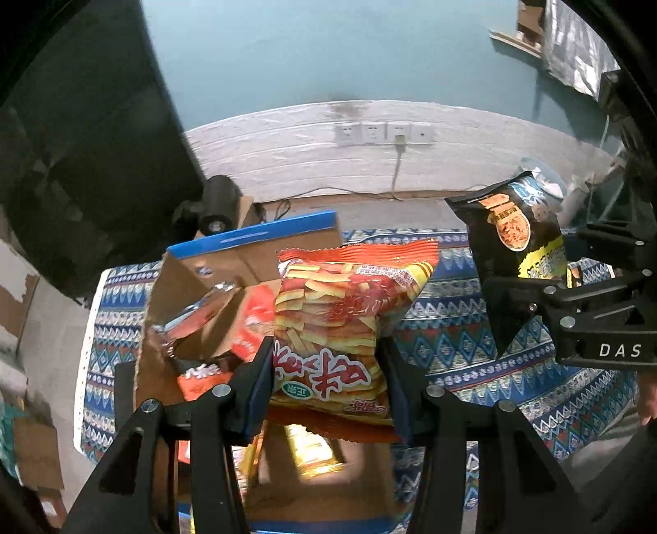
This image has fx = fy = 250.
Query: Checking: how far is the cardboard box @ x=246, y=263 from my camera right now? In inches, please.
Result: 12.7 inches from the camera.
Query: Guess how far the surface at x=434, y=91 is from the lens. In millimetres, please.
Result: About 580 millimetres from the camera.
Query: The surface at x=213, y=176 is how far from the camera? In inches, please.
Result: Depth: 31.9 inches.
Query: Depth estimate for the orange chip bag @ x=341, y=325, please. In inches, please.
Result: About 3.7 inches.
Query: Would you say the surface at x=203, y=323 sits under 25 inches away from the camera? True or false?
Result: True.
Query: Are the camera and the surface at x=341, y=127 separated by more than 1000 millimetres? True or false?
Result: False.
